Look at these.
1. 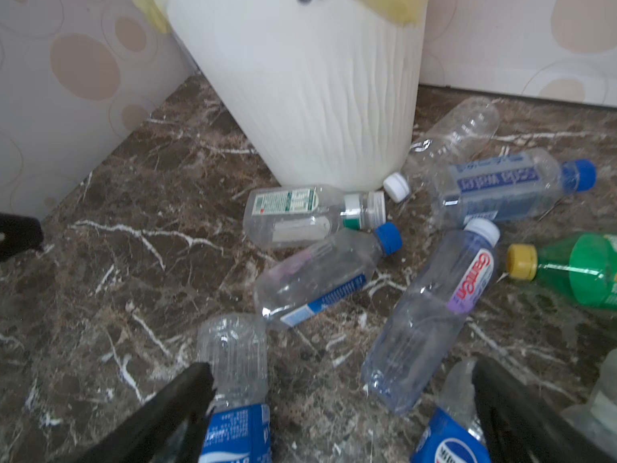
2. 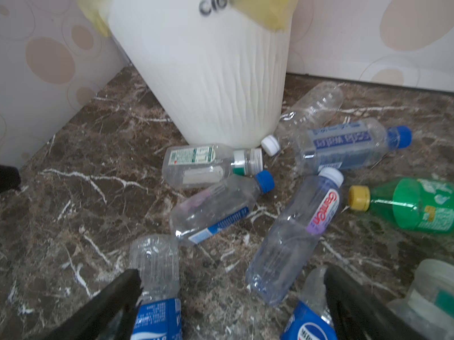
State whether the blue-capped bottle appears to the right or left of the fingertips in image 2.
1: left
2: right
2
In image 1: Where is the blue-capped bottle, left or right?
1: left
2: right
2
